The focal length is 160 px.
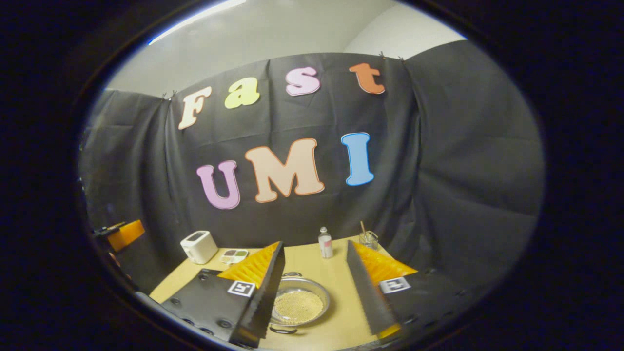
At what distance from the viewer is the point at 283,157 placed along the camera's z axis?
791mm

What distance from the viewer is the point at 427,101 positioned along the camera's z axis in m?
0.711

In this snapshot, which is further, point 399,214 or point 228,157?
point 399,214

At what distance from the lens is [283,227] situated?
857 millimetres

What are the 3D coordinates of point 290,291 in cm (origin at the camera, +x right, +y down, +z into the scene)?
(-8.5, 47.8, 44.2)

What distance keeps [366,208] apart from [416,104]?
36.20 inches

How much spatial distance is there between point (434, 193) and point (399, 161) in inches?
12.93

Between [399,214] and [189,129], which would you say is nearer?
[189,129]

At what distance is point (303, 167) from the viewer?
815mm

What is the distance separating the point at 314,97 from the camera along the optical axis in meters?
0.771

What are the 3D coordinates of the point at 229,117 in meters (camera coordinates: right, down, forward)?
(-0.462, -0.389, 0.722)

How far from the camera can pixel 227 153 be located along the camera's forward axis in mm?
745

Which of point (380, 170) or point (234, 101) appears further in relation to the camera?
point (380, 170)

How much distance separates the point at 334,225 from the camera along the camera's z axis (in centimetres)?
89.9

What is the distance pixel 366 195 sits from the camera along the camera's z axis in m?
0.908

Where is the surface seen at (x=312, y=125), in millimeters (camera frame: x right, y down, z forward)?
(0, -326, 791)

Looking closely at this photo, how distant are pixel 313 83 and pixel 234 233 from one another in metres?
1.125

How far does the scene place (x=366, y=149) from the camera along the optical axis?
2.825 ft

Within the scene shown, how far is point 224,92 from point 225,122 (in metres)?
0.236

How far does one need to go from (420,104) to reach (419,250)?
117.4cm

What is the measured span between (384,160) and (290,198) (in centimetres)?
60.9
